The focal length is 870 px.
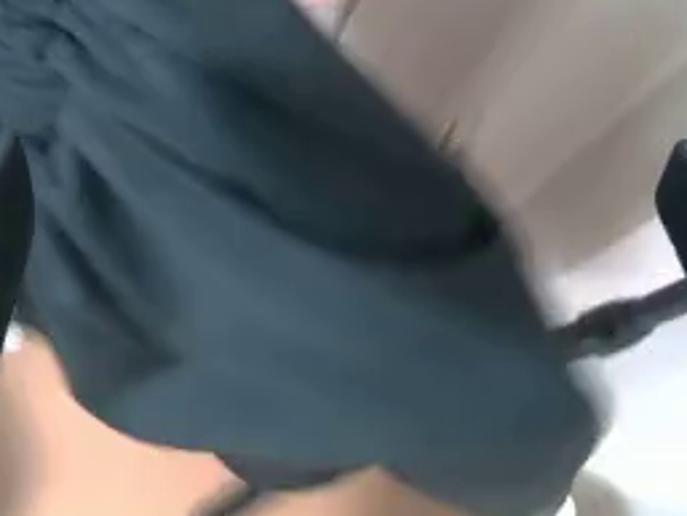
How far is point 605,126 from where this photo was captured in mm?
841

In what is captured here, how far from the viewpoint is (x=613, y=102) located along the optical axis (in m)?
0.813

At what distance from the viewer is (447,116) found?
1052 millimetres

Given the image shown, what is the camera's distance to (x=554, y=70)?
0.857 metres

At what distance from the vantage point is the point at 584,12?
2.552 ft

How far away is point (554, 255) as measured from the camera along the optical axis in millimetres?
1033

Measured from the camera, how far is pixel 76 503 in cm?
115.9

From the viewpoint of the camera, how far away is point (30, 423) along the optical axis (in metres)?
1.170

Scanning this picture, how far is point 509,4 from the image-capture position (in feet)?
2.794
